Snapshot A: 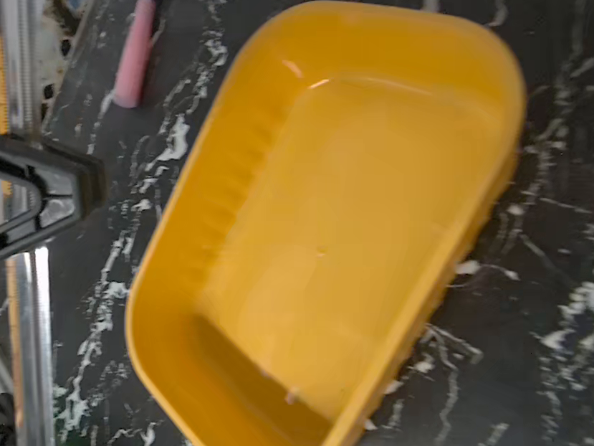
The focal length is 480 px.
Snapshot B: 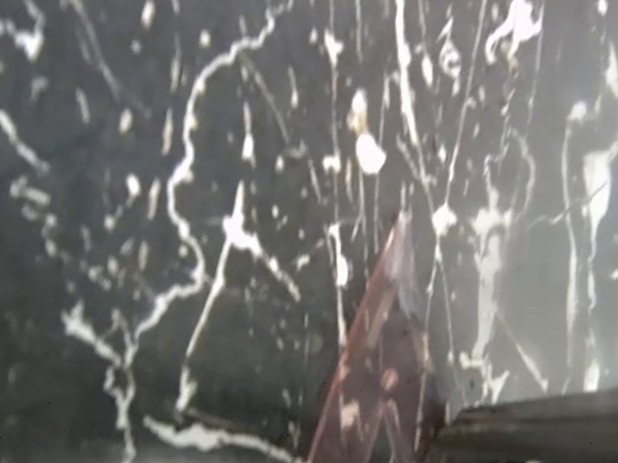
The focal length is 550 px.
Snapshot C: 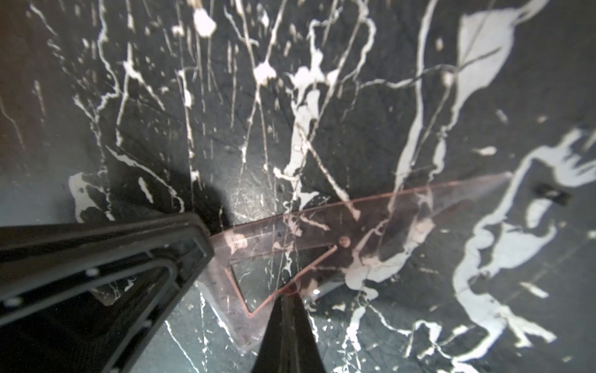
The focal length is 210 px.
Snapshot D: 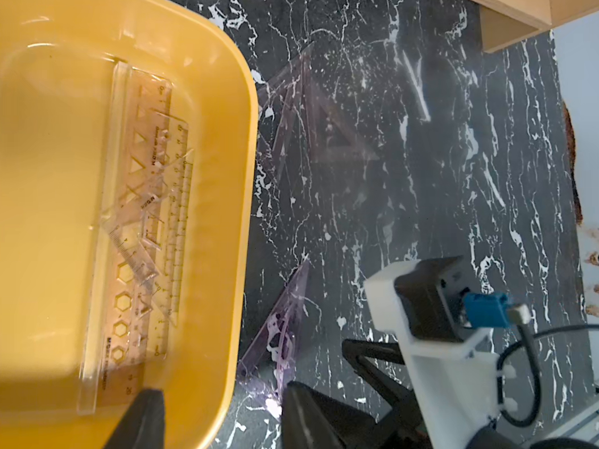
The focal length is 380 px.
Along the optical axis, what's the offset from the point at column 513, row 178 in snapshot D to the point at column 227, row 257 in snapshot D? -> Close to -0.334 meters.
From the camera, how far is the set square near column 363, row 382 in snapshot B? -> Estimated at 0.106 meters.
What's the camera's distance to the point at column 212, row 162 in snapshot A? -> Approximately 0.339 meters.
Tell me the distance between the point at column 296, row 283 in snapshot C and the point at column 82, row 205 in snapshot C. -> Estimated: 0.092 meters.
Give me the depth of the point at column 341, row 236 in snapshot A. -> It's roughly 0.342 meters from the lens.
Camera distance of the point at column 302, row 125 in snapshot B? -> 0.101 meters or so.
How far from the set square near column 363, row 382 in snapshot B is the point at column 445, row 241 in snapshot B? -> Somewhere around 0.035 meters.
